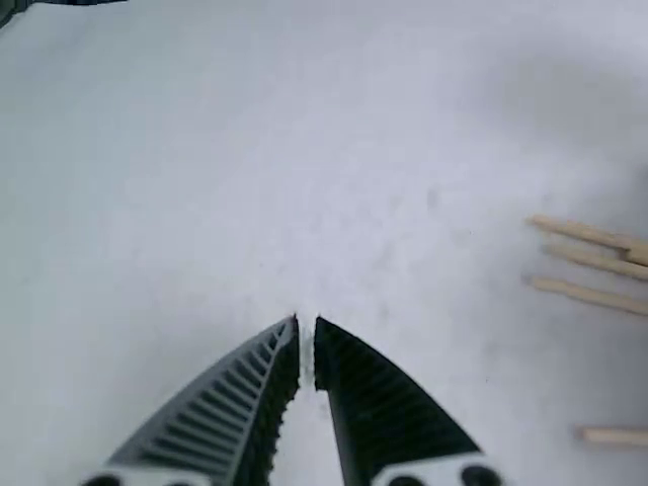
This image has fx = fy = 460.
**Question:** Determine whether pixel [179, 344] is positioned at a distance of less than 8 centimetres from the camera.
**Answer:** no

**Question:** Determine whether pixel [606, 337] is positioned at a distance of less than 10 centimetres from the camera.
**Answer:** no

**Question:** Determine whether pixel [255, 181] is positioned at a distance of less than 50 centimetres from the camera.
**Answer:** yes

